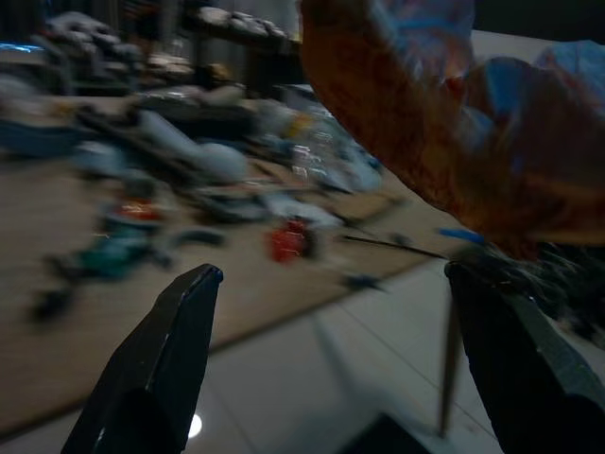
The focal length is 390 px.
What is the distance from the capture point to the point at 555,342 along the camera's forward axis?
7.0cm

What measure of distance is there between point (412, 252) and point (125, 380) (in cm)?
37.4

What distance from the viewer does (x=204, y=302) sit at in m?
0.091

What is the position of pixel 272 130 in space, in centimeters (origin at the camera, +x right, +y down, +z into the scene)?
(-5.7, -15.0, 62.7)

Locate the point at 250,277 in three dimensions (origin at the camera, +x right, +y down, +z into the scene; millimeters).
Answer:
(-49, 46, 324)

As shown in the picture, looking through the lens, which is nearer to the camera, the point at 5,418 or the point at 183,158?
the point at 5,418

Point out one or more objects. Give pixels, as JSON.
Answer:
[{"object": "wrapper trash", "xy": [444, 142]}]

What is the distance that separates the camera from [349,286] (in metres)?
0.337

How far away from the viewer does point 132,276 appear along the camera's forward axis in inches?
11.72

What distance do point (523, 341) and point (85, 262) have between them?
0.975ft

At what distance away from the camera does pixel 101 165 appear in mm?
439

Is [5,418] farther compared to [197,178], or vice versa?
[197,178]

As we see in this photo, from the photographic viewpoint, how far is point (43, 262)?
0.297 m

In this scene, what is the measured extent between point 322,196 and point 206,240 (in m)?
0.188

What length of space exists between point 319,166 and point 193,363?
48.3 cm

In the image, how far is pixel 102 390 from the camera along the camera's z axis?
0.216ft

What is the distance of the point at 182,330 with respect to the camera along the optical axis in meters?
0.079

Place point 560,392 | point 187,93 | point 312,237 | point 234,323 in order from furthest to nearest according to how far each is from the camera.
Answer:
point 187,93, point 312,237, point 234,323, point 560,392
